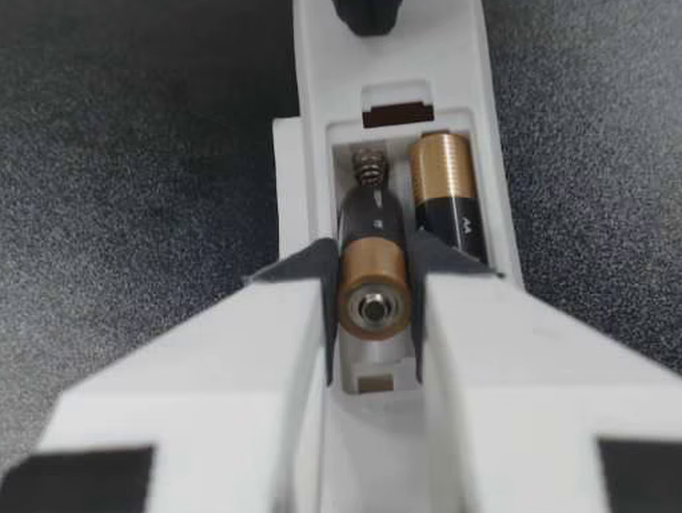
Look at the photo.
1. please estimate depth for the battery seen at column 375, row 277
4.7 inches
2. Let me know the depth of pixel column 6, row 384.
7.7 inches
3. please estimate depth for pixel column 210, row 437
2.5 inches
